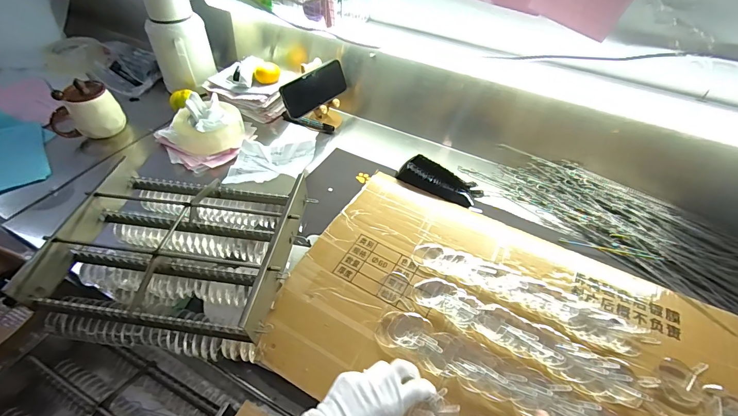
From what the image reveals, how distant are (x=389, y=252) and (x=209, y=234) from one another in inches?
11.36

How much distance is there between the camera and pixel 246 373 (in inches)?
18.41

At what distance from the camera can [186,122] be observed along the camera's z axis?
770 mm

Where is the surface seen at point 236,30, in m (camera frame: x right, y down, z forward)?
(-0.346, -0.464, 0.939)

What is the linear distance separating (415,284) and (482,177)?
31.1cm

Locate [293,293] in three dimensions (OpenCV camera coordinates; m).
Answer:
(-0.113, 0.128, 0.538)

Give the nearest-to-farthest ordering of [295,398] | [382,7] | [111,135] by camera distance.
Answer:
1. [295,398]
2. [382,7]
3. [111,135]

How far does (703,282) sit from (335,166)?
0.661 meters

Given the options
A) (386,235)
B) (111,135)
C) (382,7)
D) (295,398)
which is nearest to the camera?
(295,398)

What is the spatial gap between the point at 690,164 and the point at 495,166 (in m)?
0.381

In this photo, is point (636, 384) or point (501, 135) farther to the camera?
point (501, 135)

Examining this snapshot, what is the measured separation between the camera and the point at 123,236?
57.7cm

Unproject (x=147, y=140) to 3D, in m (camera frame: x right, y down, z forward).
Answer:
(-0.527, -0.161, 0.851)

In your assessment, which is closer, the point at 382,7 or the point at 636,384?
the point at 636,384

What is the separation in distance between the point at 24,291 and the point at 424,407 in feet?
1.735

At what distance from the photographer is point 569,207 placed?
0.673m

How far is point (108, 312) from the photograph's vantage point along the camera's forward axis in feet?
1.496

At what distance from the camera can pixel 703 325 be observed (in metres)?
0.527

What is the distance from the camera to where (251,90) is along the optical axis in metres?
0.862

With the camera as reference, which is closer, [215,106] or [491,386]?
[491,386]

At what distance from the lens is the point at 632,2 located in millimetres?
533

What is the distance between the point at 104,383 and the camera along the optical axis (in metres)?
0.631

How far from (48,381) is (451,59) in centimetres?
95.2
